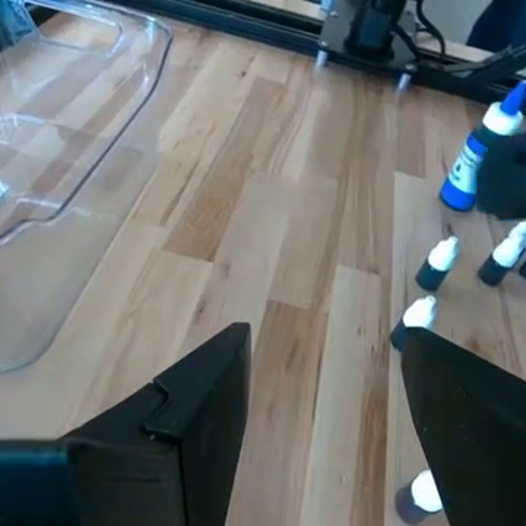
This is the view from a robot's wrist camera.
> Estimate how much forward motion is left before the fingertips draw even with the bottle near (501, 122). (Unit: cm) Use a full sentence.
The axial distance from the jaws to the bottle near (501, 122) is 30.0cm.
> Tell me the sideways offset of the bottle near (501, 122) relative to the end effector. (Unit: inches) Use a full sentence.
The lateral move that lines the hand up with the bottle near (501, 122) is 6.2in right.
